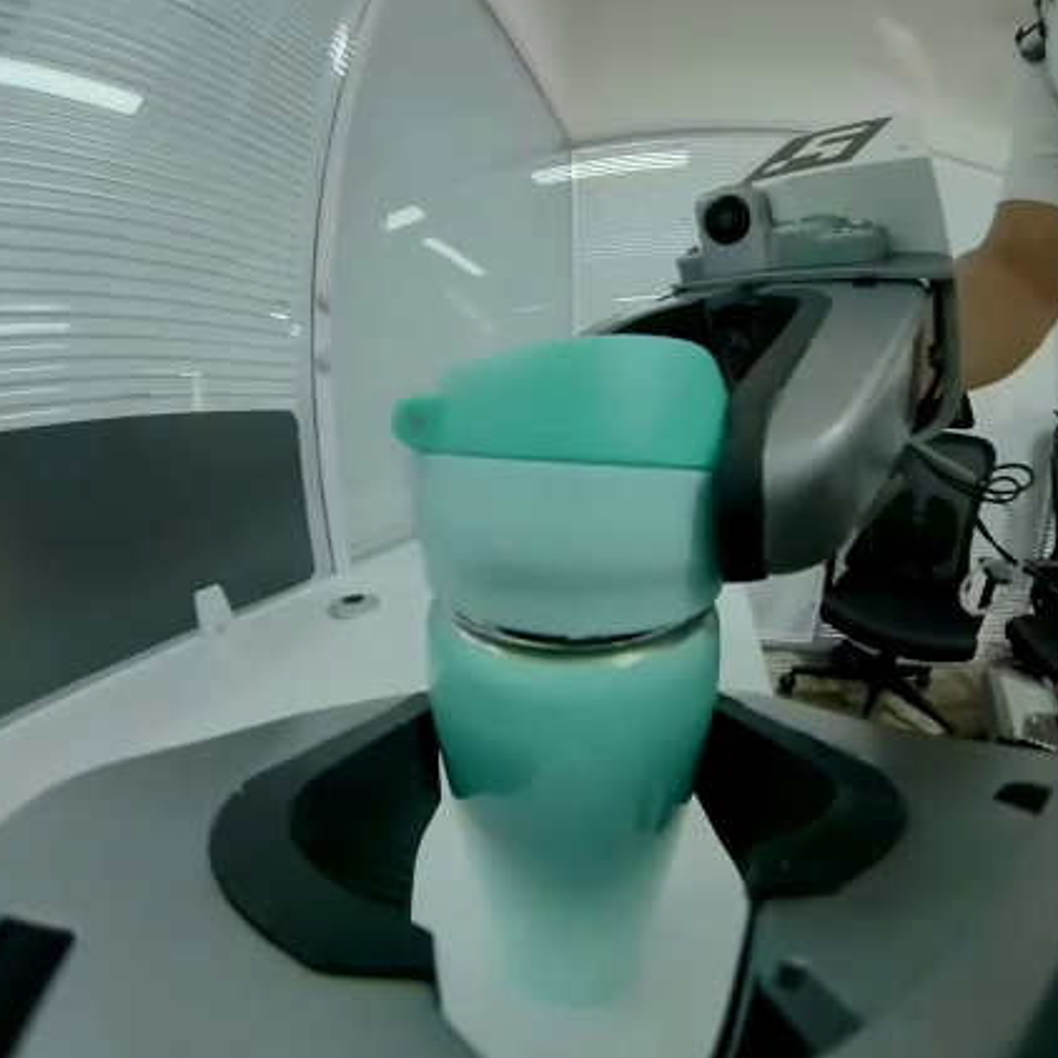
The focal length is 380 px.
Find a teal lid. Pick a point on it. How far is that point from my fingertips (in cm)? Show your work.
Where the fingertips would meet: at (596, 688), depth ≈ 11.0 cm
Teal lid: at (597, 399), depth ≈ 4.8 cm
Forward = object depth - fingertip depth = 4.8 - 11.0 = -6.2 cm
Right of the fingertips ≈ -0.4 cm
Down from the fingertips ≈ -6.8 cm
Total distance = √(forward² + right² + down²) = √((-6.2)² + (-0.4)² + (-6.8)²) = 9.2 cm
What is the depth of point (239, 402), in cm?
37.9
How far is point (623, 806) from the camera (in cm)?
6.2
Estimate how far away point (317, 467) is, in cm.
50.3
